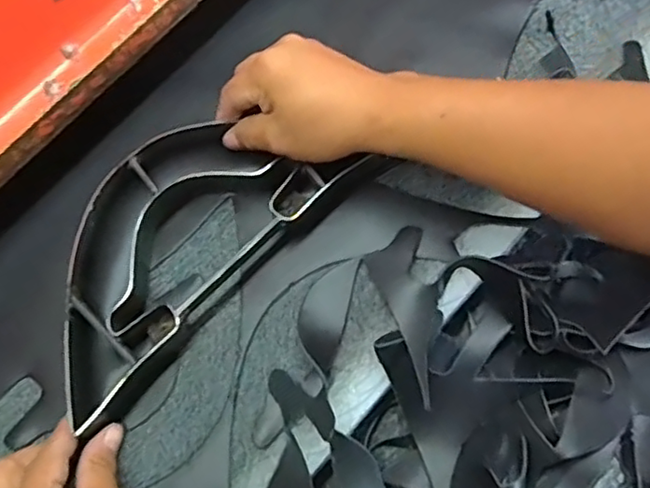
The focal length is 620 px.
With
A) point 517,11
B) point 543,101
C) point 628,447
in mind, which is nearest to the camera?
point 543,101

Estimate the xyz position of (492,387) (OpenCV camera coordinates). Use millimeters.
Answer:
(108, 93, 406)

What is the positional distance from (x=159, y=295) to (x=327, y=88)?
0.595 ft

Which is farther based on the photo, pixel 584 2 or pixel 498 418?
pixel 584 2

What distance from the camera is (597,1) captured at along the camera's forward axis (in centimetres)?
48.0

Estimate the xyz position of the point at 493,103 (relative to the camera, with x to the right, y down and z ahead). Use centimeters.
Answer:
(9.3, -7.8, 34.5)

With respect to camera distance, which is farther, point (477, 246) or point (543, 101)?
point (477, 246)

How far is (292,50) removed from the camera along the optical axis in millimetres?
379

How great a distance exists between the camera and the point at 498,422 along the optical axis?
401 mm

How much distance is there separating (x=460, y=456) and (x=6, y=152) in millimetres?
350

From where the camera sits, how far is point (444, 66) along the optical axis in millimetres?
476

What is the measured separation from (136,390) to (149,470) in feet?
0.166

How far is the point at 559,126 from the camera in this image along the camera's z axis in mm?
329

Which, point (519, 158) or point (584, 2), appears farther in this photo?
point (584, 2)

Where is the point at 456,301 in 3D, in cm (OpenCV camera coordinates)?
(8.6, 3.8, 41.1)

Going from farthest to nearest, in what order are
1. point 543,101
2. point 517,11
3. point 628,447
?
point 517,11 → point 628,447 → point 543,101

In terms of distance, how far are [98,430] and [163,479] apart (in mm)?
50

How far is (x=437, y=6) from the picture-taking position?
1.598 feet

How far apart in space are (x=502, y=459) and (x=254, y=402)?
0.525ft

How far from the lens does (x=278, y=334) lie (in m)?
0.411

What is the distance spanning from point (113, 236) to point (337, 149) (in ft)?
0.571

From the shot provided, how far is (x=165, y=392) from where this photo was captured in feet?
1.333

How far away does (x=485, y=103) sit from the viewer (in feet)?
1.135
